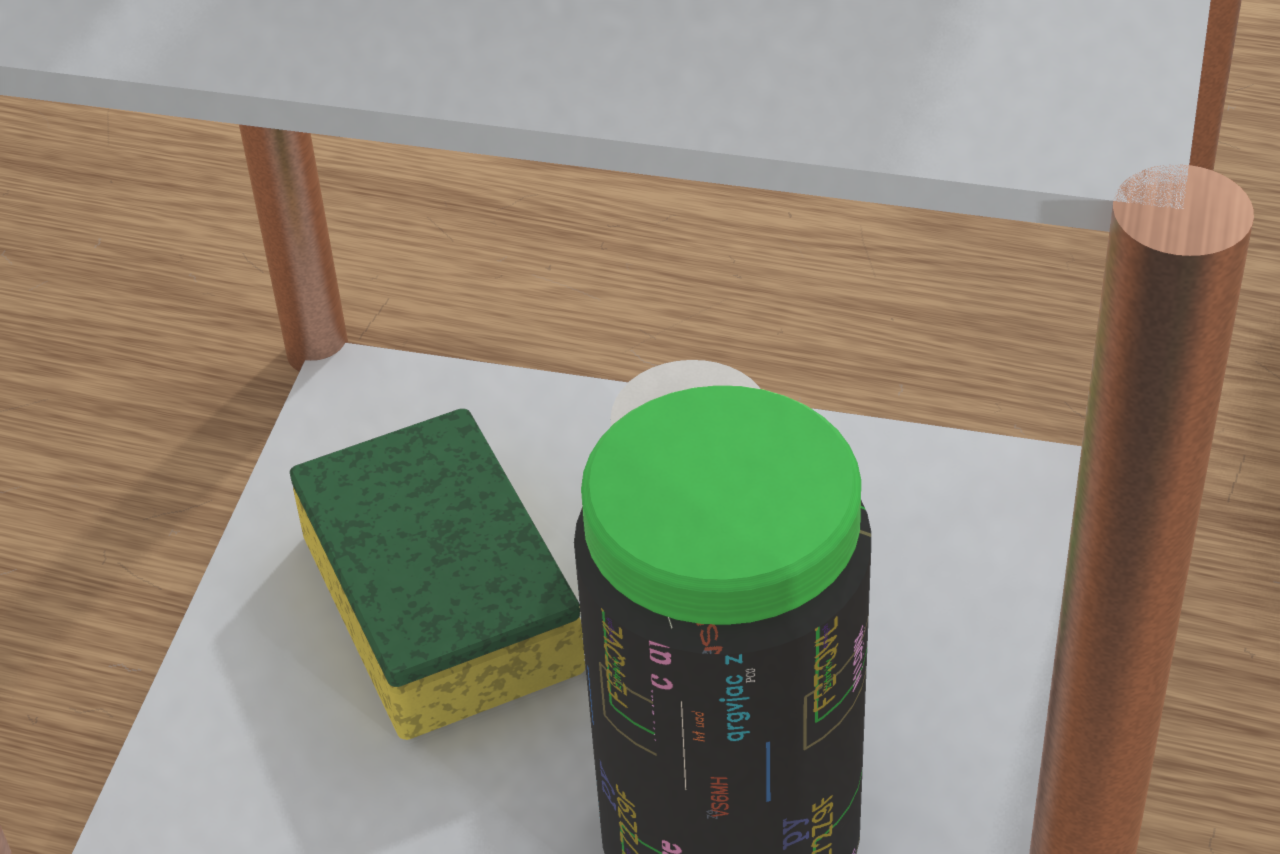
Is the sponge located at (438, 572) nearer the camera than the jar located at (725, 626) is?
no
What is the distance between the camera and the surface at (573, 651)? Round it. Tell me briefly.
Roughly 27 inches from the viewpoint.
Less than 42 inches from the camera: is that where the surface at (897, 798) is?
yes
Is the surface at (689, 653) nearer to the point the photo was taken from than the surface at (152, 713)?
yes
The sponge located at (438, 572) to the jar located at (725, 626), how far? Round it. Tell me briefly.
That's roughly 6 inches.
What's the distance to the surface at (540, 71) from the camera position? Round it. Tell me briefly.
That's 15 inches.
